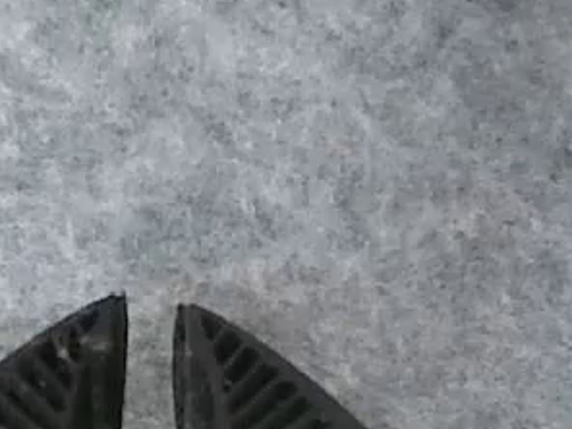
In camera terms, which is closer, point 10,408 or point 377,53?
point 10,408

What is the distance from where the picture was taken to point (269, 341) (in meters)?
0.149

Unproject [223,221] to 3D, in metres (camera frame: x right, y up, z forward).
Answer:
(-0.011, -0.001, 0.148)

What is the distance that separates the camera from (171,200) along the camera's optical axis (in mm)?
147

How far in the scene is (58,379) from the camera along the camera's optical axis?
4.39 inches

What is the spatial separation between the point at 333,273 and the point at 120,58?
52 millimetres

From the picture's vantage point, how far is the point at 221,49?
151 mm

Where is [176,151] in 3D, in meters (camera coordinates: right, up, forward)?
(-0.019, 0.011, 0.148)

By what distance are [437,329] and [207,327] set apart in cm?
4.6

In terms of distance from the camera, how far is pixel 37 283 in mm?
141

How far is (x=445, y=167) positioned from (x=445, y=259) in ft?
0.054

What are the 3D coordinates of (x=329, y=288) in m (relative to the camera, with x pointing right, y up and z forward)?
(0.007, -0.013, 0.151)

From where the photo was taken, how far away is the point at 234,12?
152mm

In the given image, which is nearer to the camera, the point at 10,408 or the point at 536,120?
the point at 10,408

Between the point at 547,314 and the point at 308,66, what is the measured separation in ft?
0.199

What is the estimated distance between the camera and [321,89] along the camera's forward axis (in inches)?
6.05

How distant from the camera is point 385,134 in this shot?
0.509 ft

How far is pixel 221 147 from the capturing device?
149 millimetres

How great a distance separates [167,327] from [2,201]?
0.113 feet

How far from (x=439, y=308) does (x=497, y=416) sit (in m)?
0.021
